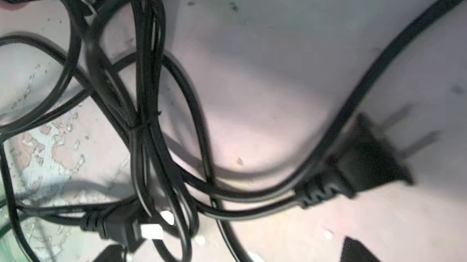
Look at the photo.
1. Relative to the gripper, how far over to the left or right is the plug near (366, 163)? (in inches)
Right: 2.3in.
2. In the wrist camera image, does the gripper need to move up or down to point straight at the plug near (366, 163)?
Up.
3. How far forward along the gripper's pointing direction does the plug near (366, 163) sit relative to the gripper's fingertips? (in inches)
1.2in.
